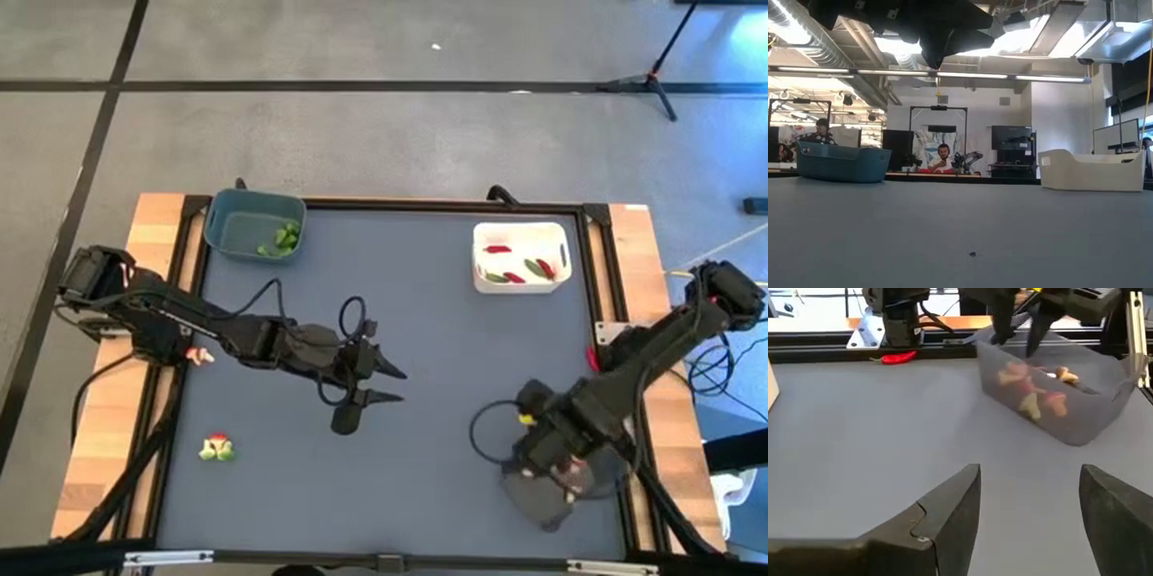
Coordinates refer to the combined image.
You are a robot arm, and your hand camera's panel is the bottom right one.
- From where this photo was taken, how far away is the tray seen at column 1079, row 412? [metres]
- Looks like 0.322 m.
- For pixel column 1060, row 345 and pixel column 916, row 338, which is farther from the camera?
- My answer is pixel column 916, row 338.
- Does the camera see pixel column 908, row 318 at a greater distance than pixel column 1019, row 520?
- yes
- Please give distance of the tray seen at column 1079, row 412 from pixel column 916, row 338. [metres]
- Roughly 0.305 m.
- Camera distance of pixel column 1016, row 396? [metres]
- Approximately 0.385 m.
- What's the straight distance from pixel column 1019, row 520 over to pixel column 1064, row 420? [metres]
- 0.125 m
